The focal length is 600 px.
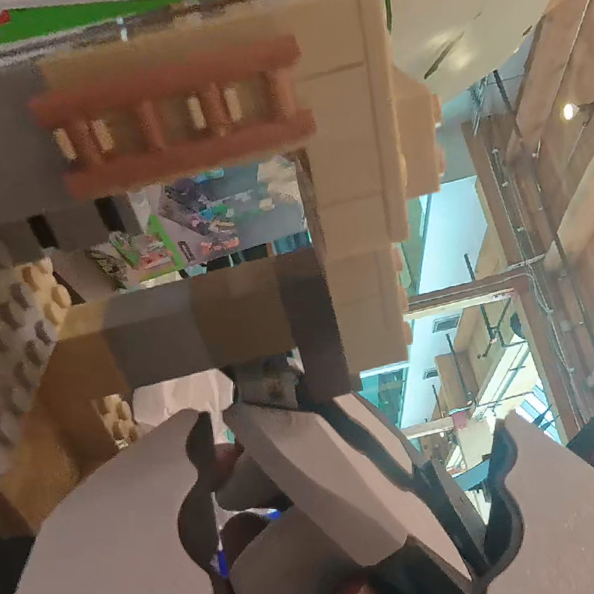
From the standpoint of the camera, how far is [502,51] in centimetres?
38.9

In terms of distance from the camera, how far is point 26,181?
0.09m

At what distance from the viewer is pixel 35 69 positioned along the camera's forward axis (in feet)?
0.27

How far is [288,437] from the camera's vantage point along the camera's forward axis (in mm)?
141

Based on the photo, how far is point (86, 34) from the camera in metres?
0.10

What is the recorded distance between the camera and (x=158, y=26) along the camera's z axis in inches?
3.46

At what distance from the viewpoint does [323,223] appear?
0.10m
